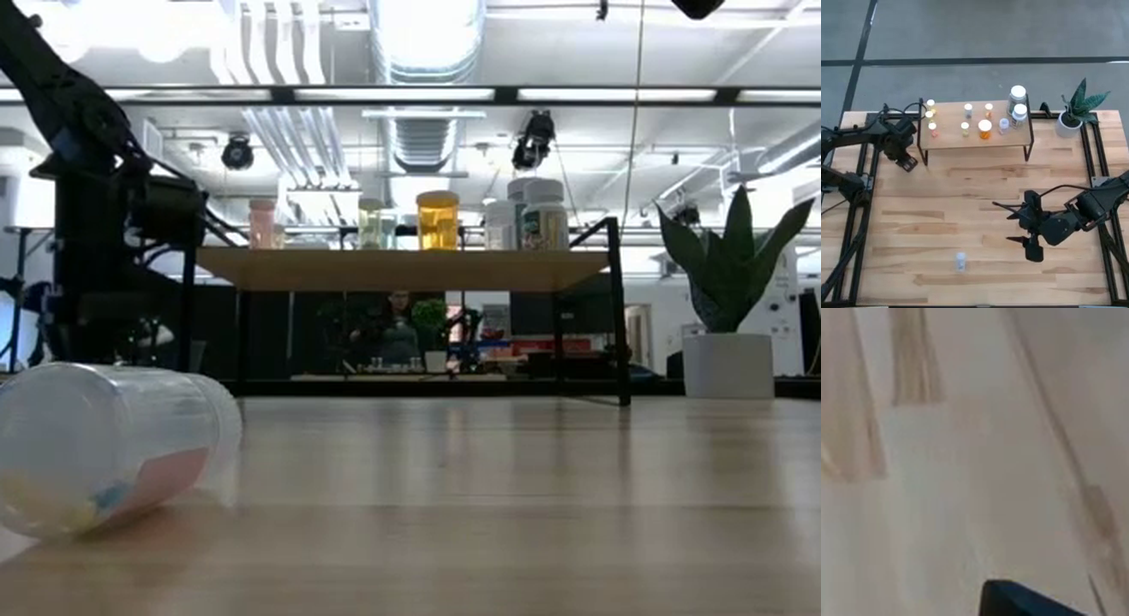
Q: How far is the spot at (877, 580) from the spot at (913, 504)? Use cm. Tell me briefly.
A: 4.9 centimetres
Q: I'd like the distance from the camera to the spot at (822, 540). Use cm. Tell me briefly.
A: 34.4 centimetres or so.
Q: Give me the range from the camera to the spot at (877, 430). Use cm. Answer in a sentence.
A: The spot at (877, 430) sits about 39.1 centimetres away.
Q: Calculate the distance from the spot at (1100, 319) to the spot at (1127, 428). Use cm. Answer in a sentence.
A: I'd say 8.5 centimetres.
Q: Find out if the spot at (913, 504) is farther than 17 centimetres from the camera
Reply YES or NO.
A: YES
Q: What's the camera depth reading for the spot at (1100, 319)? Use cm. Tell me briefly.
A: Roughly 47.3 centimetres from the viewpoint.
